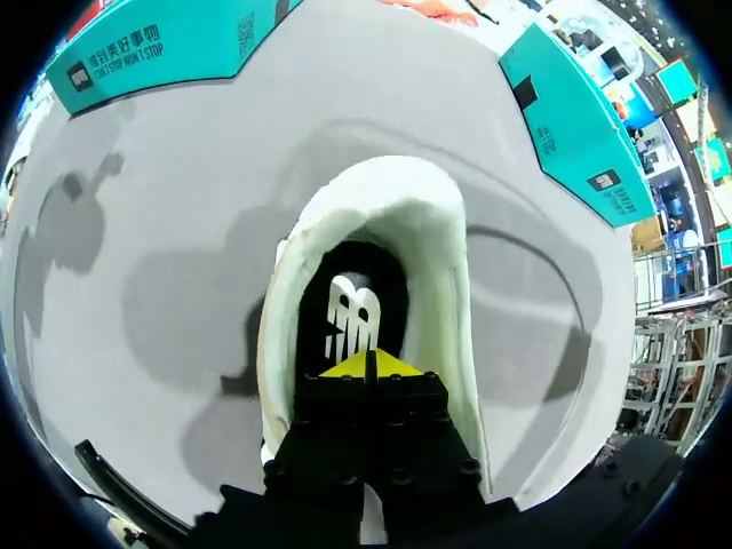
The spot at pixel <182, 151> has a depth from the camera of 145mm.
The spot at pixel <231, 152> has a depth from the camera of 158mm.
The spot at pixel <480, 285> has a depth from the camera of 200mm.
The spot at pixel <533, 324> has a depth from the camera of 214mm.
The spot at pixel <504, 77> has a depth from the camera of 304mm.
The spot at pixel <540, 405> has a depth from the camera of 206mm.
